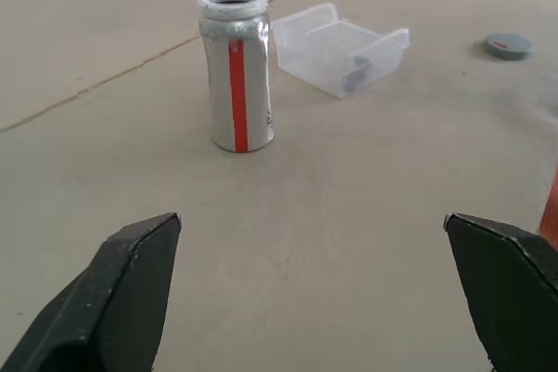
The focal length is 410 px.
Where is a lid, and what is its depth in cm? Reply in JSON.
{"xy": [507, 45], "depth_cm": 44.0}
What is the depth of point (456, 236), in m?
0.100
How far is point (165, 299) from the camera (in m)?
0.090
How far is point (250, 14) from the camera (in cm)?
24.6
